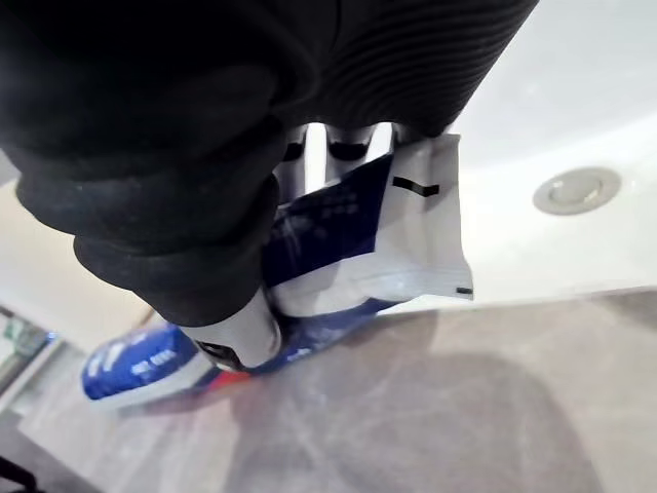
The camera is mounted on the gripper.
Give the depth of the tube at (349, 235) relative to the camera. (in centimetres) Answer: ~10.1 centimetres
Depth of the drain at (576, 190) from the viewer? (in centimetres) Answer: ~26.4 centimetres
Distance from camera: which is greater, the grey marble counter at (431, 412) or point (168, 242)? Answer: The grey marble counter at (431, 412)
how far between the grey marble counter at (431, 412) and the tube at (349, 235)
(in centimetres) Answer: ~7.6 centimetres
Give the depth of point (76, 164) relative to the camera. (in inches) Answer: ~2.0 inches
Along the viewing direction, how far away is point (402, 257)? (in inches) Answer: ~4.0 inches
